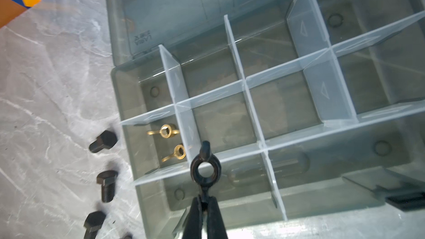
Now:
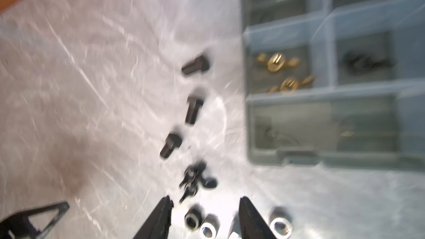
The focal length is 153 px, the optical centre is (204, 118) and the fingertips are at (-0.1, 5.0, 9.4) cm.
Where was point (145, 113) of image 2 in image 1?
[66, 195]
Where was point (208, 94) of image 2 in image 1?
[121, 165]
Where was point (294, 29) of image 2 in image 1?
[162, 111]
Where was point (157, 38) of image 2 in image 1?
[66, 117]
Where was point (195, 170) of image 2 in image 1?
out of view
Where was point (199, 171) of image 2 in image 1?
out of view
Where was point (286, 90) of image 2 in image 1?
[179, 155]
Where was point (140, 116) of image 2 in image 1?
[61, 198]
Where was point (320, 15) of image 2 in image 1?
[170, 104]
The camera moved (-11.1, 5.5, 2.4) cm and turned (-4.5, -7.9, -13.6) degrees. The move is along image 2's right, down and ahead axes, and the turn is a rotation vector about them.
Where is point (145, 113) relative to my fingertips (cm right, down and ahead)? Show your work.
In image 1: (66, 195)
Lens distortion: small
With the camera's turn undone = (66, 195) rotated by (4.5, 7.9, 13.6) degrees = (92, 146)
Parallax in x = 92 - 145 = -53 px
Pixels from centre = 92 - 204 = -112 px
Depth = (focal length * move right - pixels from centre * move ahead) / parallax = (153 * (-11.1) - (-112) * 2.4) / (-53) = (-1698.3 - (-268.8)) / (-53) = -1429.5 / (-53) = 27.0 cm
Right of the camera = (x - centre x) * depth / focal length = (145 - 204) * 27.0 / 153 = -10.4 cm
Down from the camera = (y - centre y) * depth / focal length = (113 - 118) * 27.0 / 153 = -0.9 cm
Offset = (right, down, depth) - fingertips = (-10.4, -0.9, 27.0) - (-0.1, 5.0, 9.4) = (-10.3, -5.9, 17.6) cm
Between the fingers? no
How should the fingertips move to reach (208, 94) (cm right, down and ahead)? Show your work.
In image 1: (121, 165)
Lens distortion: small
With the camera's turn undone = (121, 165) rotated by (4.5, 7.9, 13.6) degrees = (141, 133)
Parallax in x = 141 - 208 = -67 px
Pixels from centre = 141 - 204 = -63 px
Depth = (focal length * move right - pixels from centre * move ahead) / parallax = (153 * (-11.1) - (-63) * 2.4) / (-67) = (-1698.3 - (-151.2)) / (-67) = -1547.1 / (-67) = 23.1 cm
Right of the camera: about 0.6 cm
Down from the camera: about -3.3 cm
Offset = (right, down, depth) - fingertips = (0.6, -3.3, 23.1) - (-0.1, 5.0, 9.4) = (0.7, -8.3, 13.7) cm
Between the fingers? no
